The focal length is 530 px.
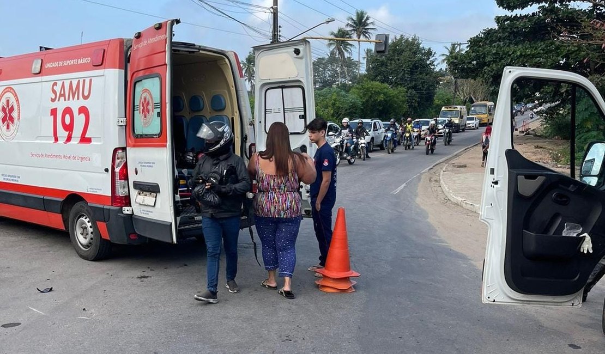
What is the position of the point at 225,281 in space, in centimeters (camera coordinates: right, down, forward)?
(-86, 116, 587)

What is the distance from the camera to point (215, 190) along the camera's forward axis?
500 cm

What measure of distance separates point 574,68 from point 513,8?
19.8ft

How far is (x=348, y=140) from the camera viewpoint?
20.2 metres

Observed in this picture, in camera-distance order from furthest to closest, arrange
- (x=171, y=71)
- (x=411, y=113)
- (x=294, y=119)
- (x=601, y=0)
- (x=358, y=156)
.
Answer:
(x=411, y=113), (x=358, y=156), (x=601, y=0), (x=294, y=119), (x=171, y=71)

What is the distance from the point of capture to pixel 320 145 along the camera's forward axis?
5906mm

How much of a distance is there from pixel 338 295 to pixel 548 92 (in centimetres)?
884

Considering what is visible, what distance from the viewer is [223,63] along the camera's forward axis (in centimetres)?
693

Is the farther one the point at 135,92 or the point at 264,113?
the point at 264,113

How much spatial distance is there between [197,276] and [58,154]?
239 centimetres

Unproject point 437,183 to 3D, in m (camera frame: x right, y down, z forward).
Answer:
(4.04, 0.19, 15.81)

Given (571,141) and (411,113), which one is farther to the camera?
(411,113)

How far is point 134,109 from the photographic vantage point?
19.2ft

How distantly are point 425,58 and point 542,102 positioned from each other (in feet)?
117

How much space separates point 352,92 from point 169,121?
39.0 m

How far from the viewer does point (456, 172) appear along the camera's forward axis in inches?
699

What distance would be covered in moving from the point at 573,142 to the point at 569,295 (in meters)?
1.21

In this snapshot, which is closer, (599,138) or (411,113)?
(599,138)

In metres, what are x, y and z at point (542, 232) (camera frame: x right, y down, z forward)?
(1.78, 0.41, 3.92)

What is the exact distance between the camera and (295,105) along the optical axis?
6840 mm

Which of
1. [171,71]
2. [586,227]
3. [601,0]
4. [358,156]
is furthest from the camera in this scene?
[358,156]

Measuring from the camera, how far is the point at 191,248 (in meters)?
7.27

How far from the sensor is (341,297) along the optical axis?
541 centimetres
